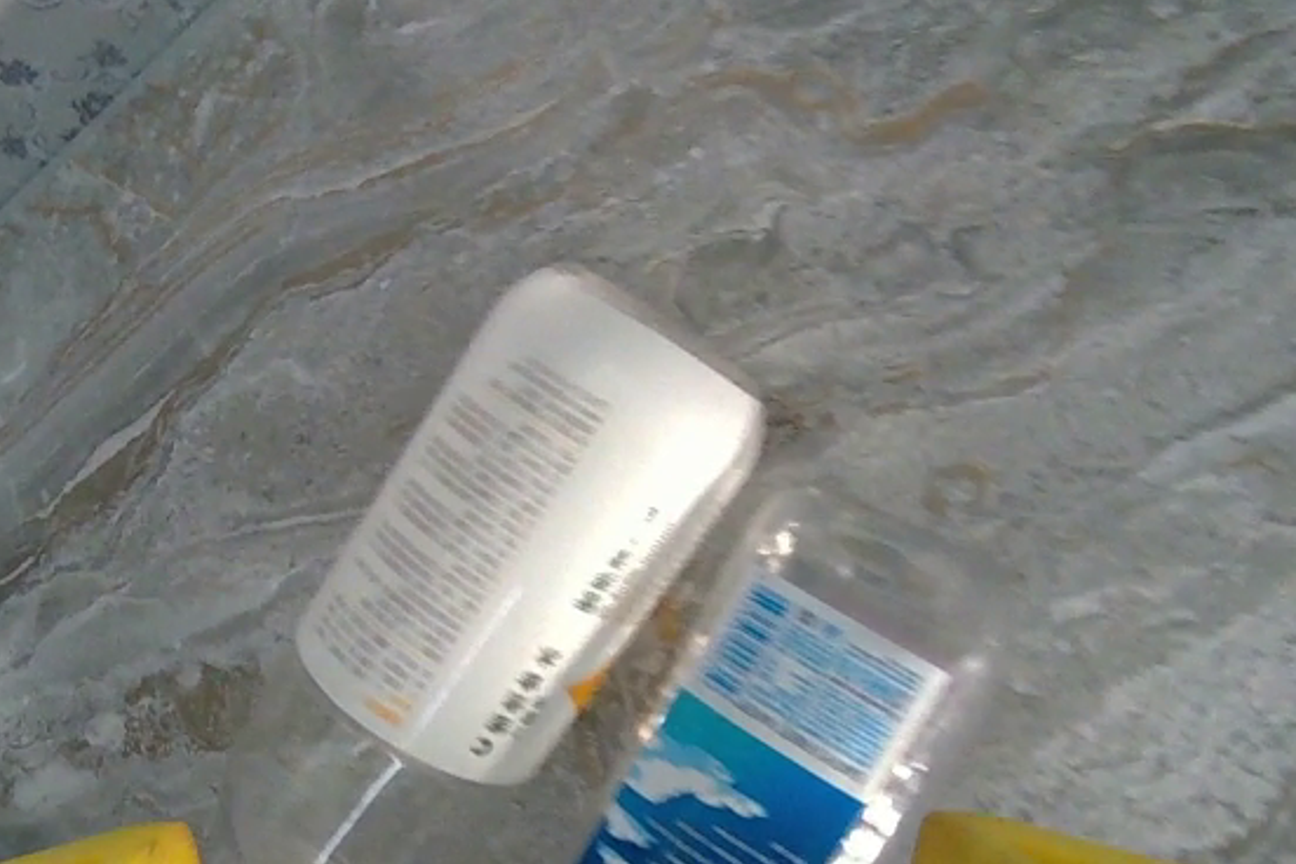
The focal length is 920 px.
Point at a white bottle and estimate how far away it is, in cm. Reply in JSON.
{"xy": [583, 447], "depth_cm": 17.9}
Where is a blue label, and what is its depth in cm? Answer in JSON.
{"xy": [740, 799], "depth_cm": 17.0}
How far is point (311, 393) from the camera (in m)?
0.282
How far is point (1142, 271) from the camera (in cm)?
20.1
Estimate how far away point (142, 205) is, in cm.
31.7
